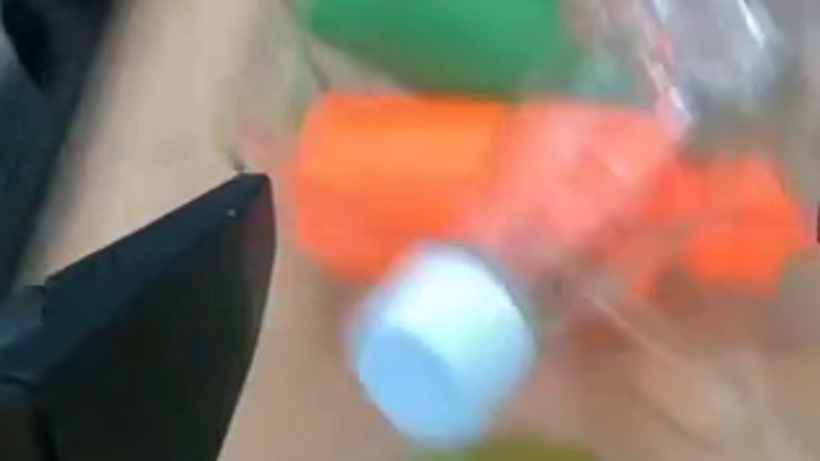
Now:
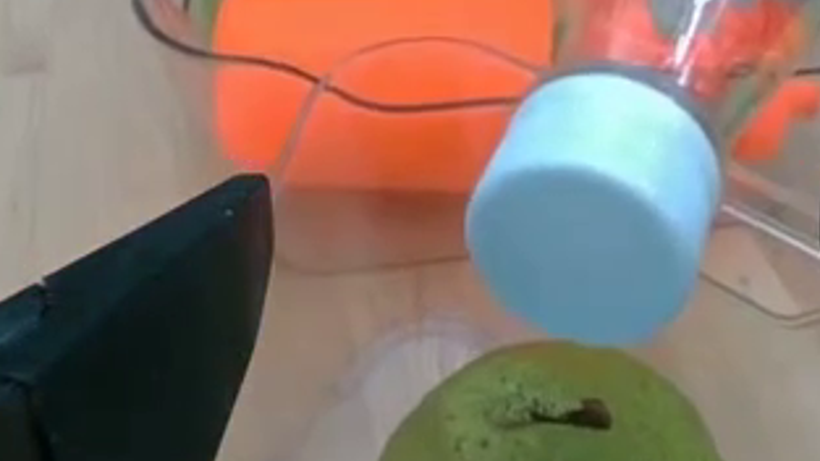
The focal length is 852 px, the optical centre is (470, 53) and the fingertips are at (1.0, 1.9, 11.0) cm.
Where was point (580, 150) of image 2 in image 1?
[412, 323]
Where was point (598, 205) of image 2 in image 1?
[421, 361]
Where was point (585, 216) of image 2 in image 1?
[415, 366]
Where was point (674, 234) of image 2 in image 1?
[467, 390]
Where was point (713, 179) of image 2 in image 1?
[525, 349]
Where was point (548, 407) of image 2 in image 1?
out of view
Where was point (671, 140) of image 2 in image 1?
[485, 321]
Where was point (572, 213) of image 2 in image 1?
[407, 363]
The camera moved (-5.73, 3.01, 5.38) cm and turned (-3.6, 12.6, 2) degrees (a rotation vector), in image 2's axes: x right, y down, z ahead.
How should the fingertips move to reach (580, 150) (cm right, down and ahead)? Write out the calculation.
Same point in image 1: (412, 323)
Lens distortion: small
Without the rotation = (412, 323) rotated by (3.6, -12.6, -2) degrees = (230, 279)
Parallax in x = 230 - 580 = -350 px
Pixels from centre = 230 - 470 = -240 px
Depth = (focal length * move right - pixels from centre * move ahead) / parallax = (852 * (-5.73) - (-240) * 5.38) / (-350) = (-4881.96 - (-1291.2)) / (-350) = -3590.76 / (-350) = 10.3 cm
Right of the camera = (x - centre x) * depth / focal length = (580 - 470) * 10.3 / 852 = 1.3 cm
Down from the camera = (y - centre y) * depth / focal length = (150 - 53) * 10.3 / 852 = 1.2 cm
From the fingertips = (right, down, depth) - fingertips = (1.3, 1.2, 10.3) - (1.0, 1.9, 11.0) = (0.3, -0.7, -0.7) cm
Is that point where the fingertips would close? yes
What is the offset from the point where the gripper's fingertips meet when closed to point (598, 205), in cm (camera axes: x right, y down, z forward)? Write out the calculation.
Same point in image 1: (421, 361)
Lens distortion: small
Without the rotation = (421, 361) rotated by (3.6, -12.6, -2) degrees = (241, 316)
Parallax in x = 241 - 598 = -357 px
Pixels from centre = 241 - 470 = -229 px
Depth = (focal length * move right - pixels from centre * move ahead) / parallax = (852 * (-5.73) - (-229) * 5.38) / (-357) = (-4881.96 - (-1232.02)) / (-357) = -3649.94 / (-357) = 10.2 cm
Right of the camera = (x - centre x) * depth / focal length = (598 - 470) * 10.2 / 852 = 1.5 cm
Down from the camera = (y - centre y) * depth / focal length = (205 - 53) * 10.2 / 852 = 1.8 cm
From the fingertips = (right, down, depth) - fingertips = (1.5, 1.8, 10.2) - (1.0, 1.9, 11.0) = (0.5, -0.1, -0.8) cm
Is that point where the fingertips would close? yes
